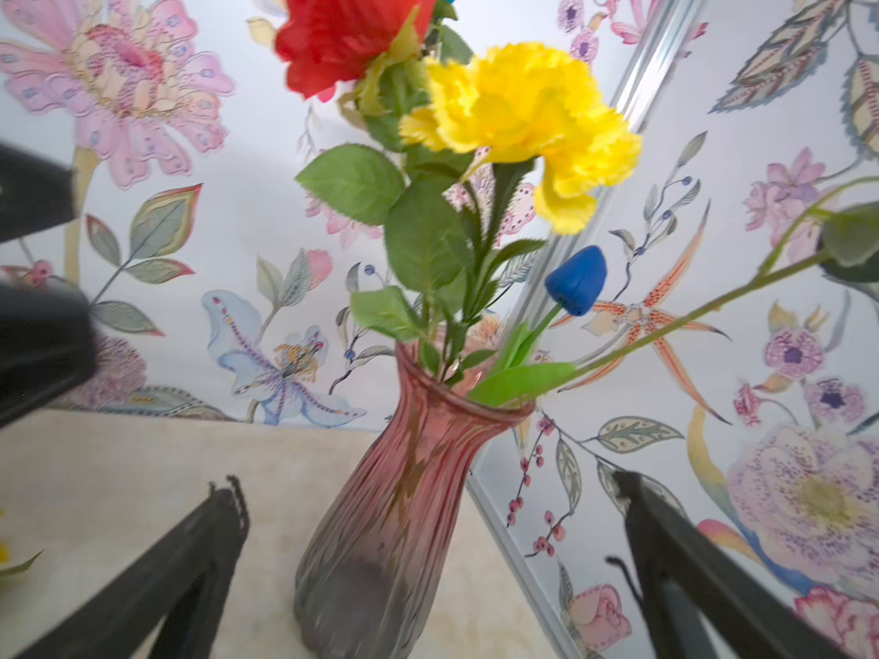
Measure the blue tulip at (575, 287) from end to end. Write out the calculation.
True span ≈ 3.9 cm
Edges: (557, 302), (605, 264)
Apparent span = √((605 - 557)² + (302 - 264)²) = 61 px
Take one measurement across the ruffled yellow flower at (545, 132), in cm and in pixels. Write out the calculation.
True span ≈ 7.0 cm
Edges: (427, 61), (623, 179)
Apparent span = √((623 - 427)² + (179 - 61)²) = 229 px
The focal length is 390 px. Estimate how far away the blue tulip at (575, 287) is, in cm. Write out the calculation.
Distance = focal length · true span / apparent span = 390 · 3.9 / 61 = 24.9 cm
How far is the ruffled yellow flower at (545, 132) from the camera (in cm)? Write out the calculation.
Distance = focal length · true span / apparent span = 390 · 7.0 / 229 = 11.9 cm
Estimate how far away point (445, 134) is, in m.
0.116
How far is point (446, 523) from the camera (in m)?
0.260
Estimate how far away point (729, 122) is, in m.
0.410
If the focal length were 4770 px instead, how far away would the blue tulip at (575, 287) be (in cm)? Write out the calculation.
Distance = focal length · true span / apparent span = 4770 · 3.9 / 61 = 305.0 cm
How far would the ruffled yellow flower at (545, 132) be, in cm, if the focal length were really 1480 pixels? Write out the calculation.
Distance = focal length · true span / apparent span = 1480 · 7.0 / 229 = 45.2 cm
